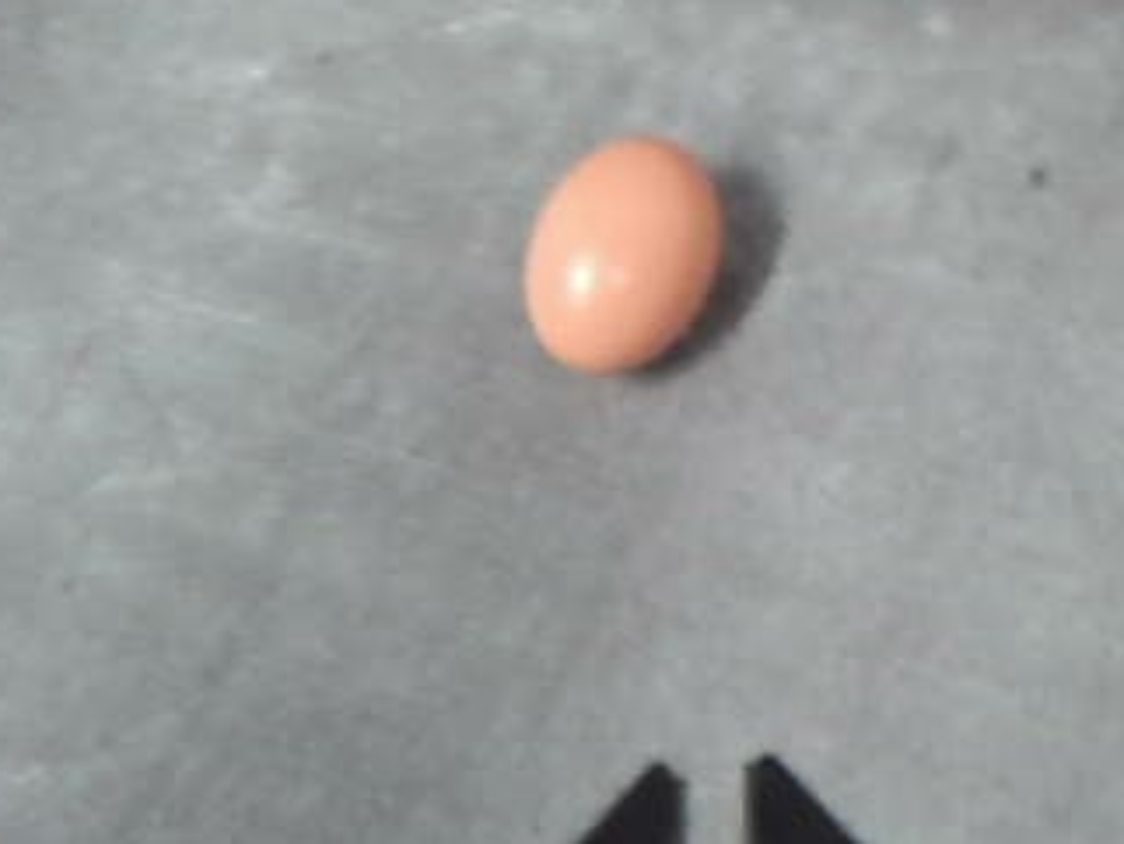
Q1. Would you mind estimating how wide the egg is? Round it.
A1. Close to 4 cm.

